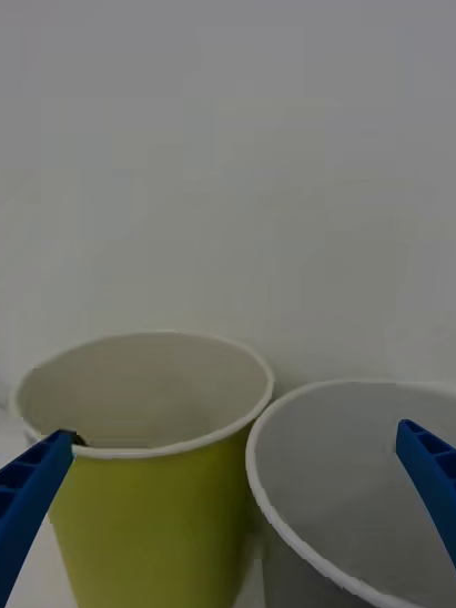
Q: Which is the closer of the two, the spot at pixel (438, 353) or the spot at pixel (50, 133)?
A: spot at pixel (438, 353)
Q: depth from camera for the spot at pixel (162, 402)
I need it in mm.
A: 452
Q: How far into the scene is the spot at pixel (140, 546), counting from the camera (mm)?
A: 301
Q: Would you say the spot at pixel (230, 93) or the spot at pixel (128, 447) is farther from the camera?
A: spot at pixel (128, 447)
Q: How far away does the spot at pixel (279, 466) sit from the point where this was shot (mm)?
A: 304
